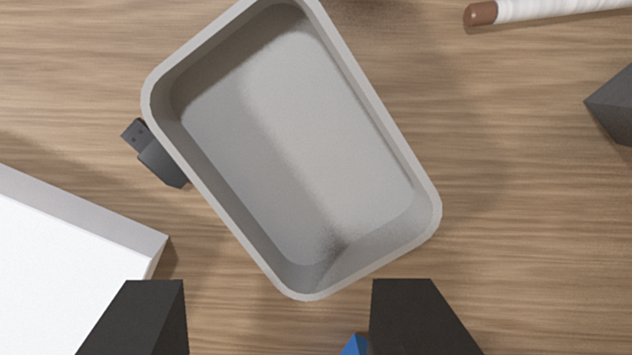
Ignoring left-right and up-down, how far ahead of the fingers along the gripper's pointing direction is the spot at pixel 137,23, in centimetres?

9.5 cm

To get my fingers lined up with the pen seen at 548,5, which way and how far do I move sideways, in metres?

Right 0.106 m

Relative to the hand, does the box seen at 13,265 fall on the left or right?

Left

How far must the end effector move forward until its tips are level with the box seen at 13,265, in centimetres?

7.3 cm

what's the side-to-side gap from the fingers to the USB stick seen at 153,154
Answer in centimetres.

Left 5.7 cm

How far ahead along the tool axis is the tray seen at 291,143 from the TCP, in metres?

0.089 m

